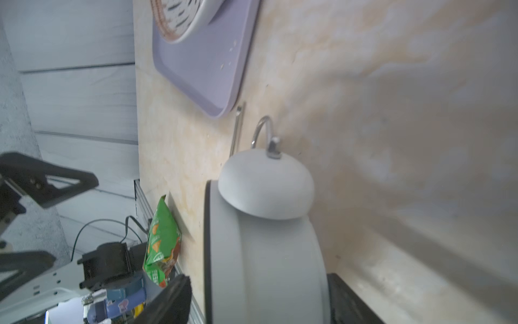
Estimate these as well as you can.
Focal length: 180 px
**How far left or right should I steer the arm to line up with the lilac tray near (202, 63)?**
Left: 71 millimeters.

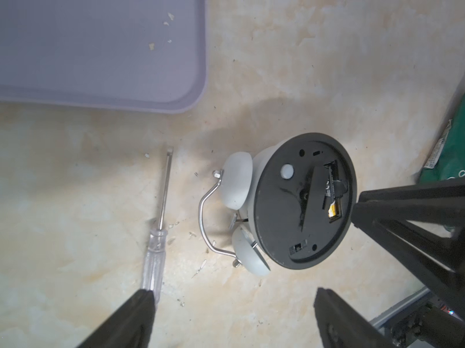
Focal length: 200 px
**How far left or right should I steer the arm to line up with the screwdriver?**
Left: 65 millimeters.

